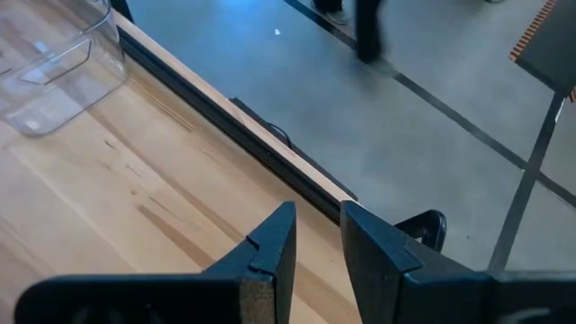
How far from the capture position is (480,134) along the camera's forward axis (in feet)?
5.465

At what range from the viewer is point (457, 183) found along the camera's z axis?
1.489 m

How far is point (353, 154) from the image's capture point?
144.1cm

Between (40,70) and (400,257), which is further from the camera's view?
(40,70)

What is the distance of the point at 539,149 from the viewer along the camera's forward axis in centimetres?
170.7

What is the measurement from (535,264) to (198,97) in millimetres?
1714

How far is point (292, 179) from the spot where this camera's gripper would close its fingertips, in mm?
265

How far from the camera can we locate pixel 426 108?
1.673 metres

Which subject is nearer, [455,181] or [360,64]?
[455,181]

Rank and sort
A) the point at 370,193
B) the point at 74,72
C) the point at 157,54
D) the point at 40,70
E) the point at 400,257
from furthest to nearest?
the point at 370,193 → the point at 157,54 → the point at 74,72 → the point at 40,70 → the point at 400,257

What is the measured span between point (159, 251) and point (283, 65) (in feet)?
4.682

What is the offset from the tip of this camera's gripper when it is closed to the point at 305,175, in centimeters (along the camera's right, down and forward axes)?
(0.5, -0.1, 26.5)

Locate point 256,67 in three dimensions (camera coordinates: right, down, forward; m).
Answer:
(-0.196, -0.504, 1.554)

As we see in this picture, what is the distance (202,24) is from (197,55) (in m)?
0.228

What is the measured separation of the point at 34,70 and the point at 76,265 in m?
0.201

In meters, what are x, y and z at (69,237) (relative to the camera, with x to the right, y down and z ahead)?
(-0.240, 0.080, 0.308)

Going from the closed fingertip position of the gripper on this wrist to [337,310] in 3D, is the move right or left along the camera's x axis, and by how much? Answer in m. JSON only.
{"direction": "right", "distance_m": 0.039}

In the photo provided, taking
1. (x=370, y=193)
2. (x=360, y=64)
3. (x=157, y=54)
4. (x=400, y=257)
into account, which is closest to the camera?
(x=400, y=257)

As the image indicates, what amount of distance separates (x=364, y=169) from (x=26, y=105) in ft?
4.160

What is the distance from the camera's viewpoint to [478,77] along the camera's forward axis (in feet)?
6.145

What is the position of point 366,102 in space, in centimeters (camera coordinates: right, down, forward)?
(40.2, -33.2, 160.6)

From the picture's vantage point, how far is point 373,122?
1552 mm

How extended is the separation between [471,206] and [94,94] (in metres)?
1.598

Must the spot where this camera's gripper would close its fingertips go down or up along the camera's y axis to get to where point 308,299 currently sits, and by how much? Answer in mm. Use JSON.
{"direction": "down", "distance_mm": 136}

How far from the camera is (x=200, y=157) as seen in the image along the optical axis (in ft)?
1.226

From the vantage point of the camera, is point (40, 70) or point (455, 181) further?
point (455, 181)

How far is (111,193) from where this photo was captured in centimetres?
33.5
